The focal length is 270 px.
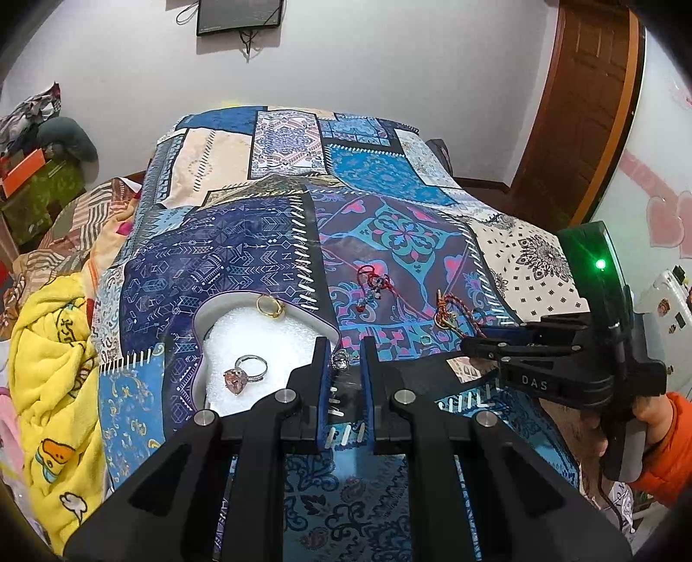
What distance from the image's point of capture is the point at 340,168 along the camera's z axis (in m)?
0.559

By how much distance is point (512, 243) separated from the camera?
1.056 feet

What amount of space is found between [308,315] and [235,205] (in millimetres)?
176

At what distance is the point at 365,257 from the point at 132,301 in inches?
9.27

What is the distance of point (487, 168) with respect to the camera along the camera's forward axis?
179.4 centimetres

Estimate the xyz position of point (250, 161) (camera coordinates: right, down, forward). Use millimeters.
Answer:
(-212, -256, 513)

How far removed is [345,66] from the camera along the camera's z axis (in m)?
1.056

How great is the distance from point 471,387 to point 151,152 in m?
1.646

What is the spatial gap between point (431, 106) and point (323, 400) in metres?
1.744

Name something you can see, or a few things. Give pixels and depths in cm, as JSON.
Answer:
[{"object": "bed", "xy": [303, 242], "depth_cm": 25.8}]

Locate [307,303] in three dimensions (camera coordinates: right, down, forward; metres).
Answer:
(-0.033, 0.020, 0.217)

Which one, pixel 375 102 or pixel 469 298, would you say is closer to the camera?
pixel 469 298

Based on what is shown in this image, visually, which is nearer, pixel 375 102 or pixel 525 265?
pixel 525 265

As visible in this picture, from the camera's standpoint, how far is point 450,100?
1314mm

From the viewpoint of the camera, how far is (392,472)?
12.7cm

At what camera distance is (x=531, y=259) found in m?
0.287

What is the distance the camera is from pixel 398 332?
213mm

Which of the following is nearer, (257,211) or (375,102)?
(257,211)
